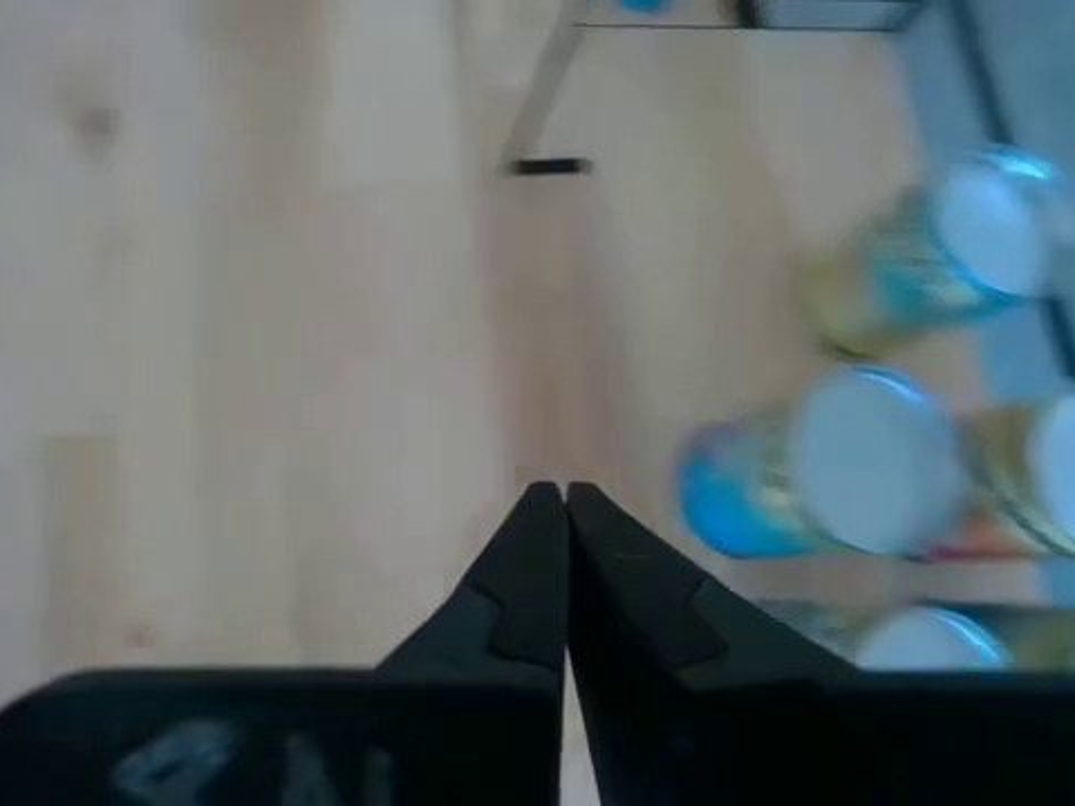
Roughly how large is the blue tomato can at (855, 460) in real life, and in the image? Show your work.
Actual span ≈ 11.1 cm
Edges: (679, 464), (959, 459)
Apparent span = √((959 - 679)² + (464 - 459)²) = 280 px
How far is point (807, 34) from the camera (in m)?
0.416
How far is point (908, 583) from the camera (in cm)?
35.0
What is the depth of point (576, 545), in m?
0.084
